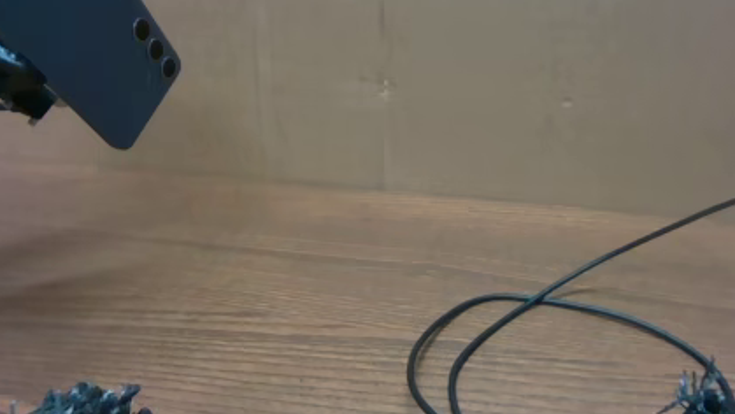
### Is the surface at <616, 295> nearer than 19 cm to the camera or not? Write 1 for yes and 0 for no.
0

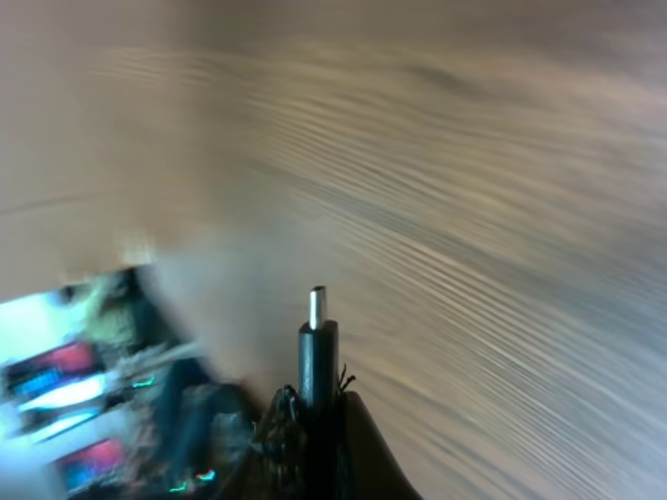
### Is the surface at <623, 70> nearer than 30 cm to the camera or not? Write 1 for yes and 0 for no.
1

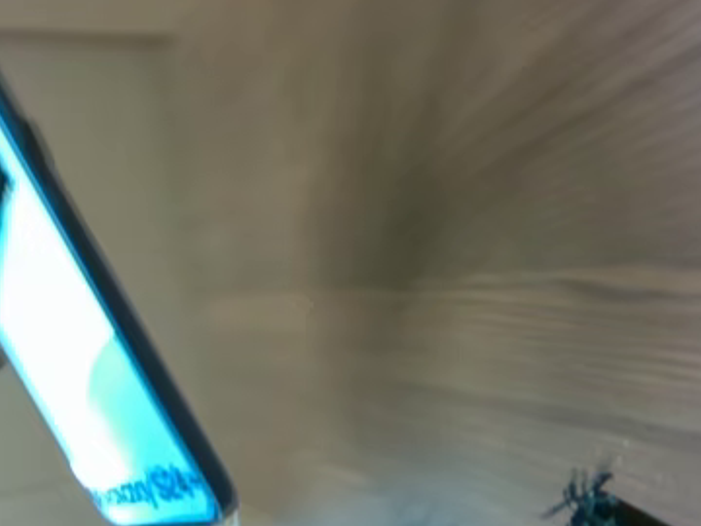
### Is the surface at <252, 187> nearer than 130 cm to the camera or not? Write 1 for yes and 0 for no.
1

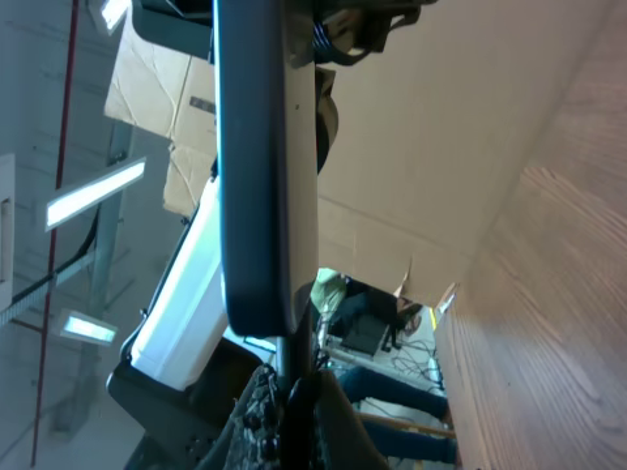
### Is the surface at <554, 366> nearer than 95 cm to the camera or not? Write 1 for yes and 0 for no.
1

